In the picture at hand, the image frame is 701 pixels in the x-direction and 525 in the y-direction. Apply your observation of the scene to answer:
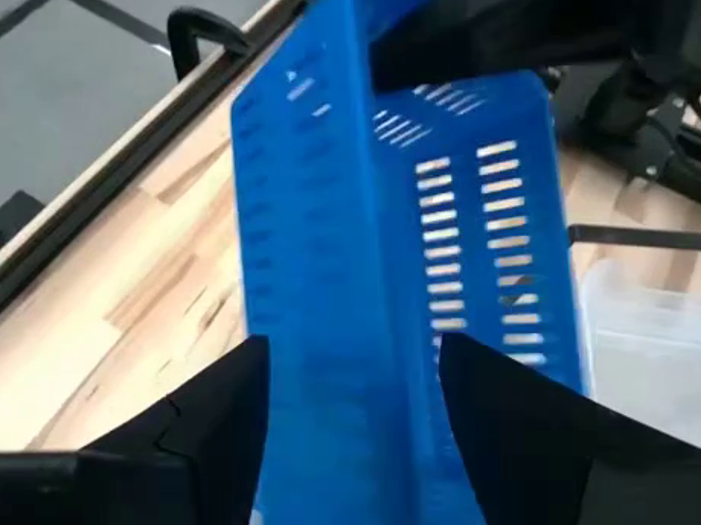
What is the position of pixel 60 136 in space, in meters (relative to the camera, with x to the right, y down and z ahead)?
(-0.935, -0.408, 1.513)

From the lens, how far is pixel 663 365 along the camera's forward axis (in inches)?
17.07

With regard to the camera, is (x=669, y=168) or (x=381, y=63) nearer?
(x=381, y=63)

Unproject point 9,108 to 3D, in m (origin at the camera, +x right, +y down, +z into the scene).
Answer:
(-1.127, -0.511, 1.538)

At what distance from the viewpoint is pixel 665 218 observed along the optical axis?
1.683ft

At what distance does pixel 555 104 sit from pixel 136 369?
484 mm

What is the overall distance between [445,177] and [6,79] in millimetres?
1910

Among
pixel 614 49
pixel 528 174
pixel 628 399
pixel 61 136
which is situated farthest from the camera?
pixel 61 136

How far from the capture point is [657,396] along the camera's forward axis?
1.347ft

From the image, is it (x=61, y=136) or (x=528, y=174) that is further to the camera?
(x=61, y=136)

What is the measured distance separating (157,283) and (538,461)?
398mm

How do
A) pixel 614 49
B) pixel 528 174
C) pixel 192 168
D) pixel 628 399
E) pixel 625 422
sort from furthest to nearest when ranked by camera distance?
1. pixel 192 168
2. pixel 628 399
3. pixel 528 174
4. pixel 614 49
5. pixel 625 422

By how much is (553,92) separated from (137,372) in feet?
1.69

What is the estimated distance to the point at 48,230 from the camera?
414 mm

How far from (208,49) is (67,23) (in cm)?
160.6

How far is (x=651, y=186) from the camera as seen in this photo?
0.53 meters

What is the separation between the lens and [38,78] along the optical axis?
1605 mm

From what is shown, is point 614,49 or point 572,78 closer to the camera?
point 614,49

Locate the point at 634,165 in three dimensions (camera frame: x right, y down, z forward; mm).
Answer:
(281, -97, 515)

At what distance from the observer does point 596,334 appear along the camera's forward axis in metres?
0.44

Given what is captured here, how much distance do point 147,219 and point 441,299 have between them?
312 millimetres

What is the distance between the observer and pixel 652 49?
12.4cm

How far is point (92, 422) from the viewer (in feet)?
1.19
